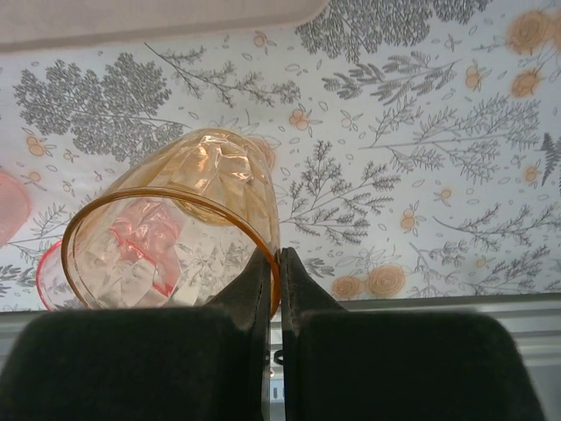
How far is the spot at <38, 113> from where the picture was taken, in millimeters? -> It's 274 millimeters away.
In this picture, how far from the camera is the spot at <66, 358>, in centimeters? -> Around 3.2 centimeters.
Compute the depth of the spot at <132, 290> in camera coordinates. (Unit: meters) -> Its depth is about 0.150 meters.
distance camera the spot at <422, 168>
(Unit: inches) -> That's 12.0 inches.
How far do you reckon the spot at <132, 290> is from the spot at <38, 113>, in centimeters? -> approx 21.2 centimeters
